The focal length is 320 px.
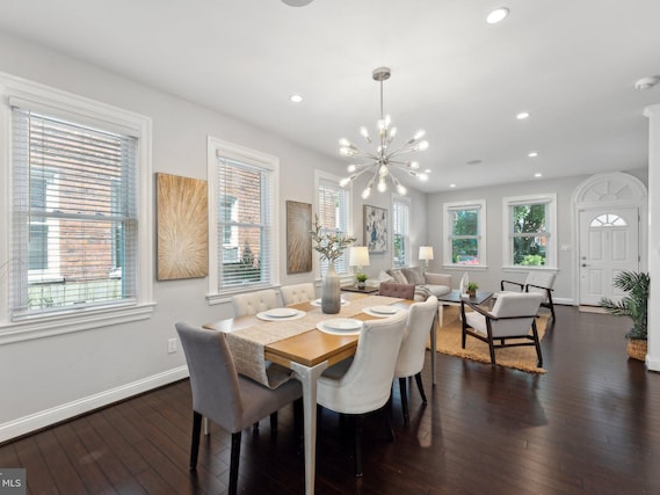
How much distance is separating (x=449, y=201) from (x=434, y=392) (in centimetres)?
640

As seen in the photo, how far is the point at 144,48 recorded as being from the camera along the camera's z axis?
232 centimetres

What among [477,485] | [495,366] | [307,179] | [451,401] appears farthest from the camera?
[307,179]

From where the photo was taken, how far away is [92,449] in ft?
6.63

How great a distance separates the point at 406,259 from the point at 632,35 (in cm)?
568

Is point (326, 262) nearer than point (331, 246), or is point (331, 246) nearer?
point (331, 246)

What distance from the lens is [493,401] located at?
2735mm

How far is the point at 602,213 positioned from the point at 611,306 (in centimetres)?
384

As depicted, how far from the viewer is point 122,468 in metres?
1.85

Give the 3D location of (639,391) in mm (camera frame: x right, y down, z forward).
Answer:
(2749, 1281, 2957)

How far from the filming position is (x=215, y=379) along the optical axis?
1.63 m

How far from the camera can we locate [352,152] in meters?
2.70

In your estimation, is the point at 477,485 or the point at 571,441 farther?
the point at 571,441

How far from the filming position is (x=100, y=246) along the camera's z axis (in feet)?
8.52

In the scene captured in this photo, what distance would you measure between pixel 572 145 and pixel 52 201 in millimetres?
6300

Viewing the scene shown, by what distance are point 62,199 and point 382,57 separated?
2.72 meters

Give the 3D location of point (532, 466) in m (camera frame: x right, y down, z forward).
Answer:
(1.20, 1.30, 1.94)

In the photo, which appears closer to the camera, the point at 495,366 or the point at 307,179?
the point at 495,366

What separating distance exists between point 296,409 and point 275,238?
87.7 inches

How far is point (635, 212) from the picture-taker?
20.8 ft

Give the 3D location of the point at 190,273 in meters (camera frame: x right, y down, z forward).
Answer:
(-1.39, 0.25, 3.11)

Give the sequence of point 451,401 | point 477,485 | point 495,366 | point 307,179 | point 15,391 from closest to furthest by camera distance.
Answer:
point 477,485, point 15,391, point 451,401, point 495,366, point 307,179

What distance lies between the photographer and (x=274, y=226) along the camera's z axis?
403 cm
